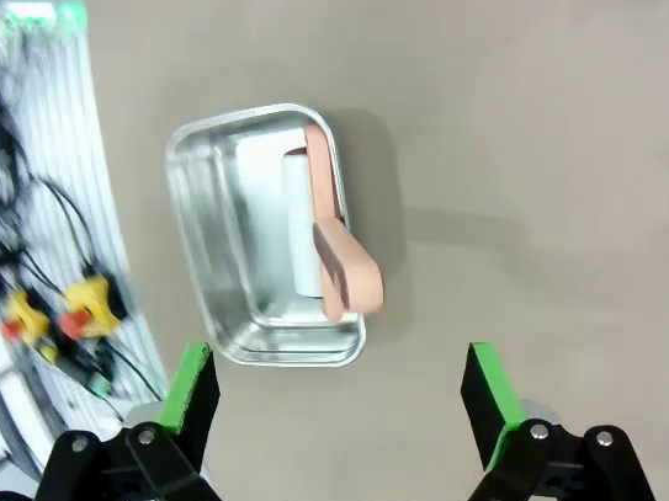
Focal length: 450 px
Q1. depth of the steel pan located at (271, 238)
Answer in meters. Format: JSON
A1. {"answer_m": 0.366}

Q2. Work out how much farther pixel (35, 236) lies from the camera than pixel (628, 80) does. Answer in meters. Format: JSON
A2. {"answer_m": 0.420}

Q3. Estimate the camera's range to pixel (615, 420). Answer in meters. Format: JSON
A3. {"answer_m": 0.326}

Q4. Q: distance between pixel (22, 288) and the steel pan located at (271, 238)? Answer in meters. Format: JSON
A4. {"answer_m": 0.630}

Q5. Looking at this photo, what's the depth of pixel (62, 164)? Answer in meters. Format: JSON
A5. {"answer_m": 0.603}

